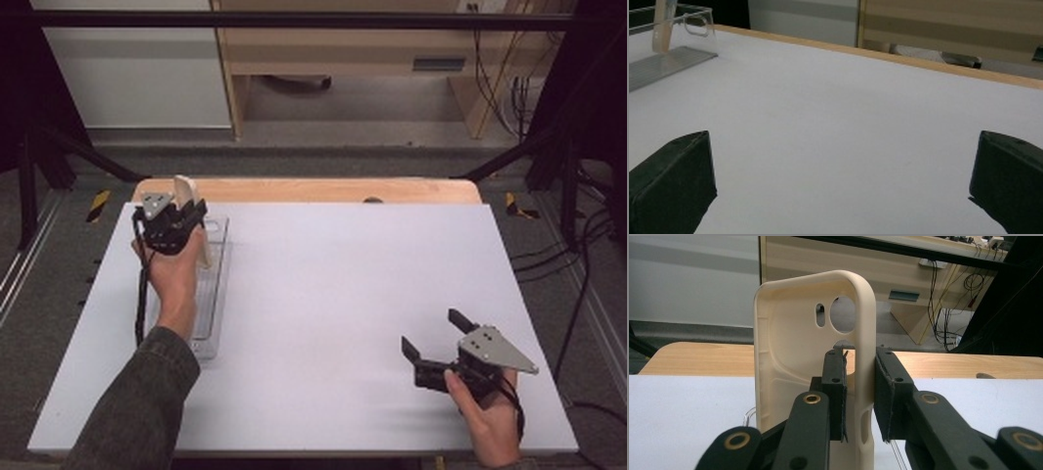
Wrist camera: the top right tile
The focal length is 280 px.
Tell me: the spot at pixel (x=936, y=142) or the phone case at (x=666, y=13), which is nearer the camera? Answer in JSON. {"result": "spot at pixel (x=936, y=142)"}
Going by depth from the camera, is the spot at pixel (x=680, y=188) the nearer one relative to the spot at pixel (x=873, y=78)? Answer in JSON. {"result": true}
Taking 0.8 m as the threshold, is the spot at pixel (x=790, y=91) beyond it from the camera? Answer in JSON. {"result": false}
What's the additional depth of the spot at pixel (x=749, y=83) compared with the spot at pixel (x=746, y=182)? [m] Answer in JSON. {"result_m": 0.152}
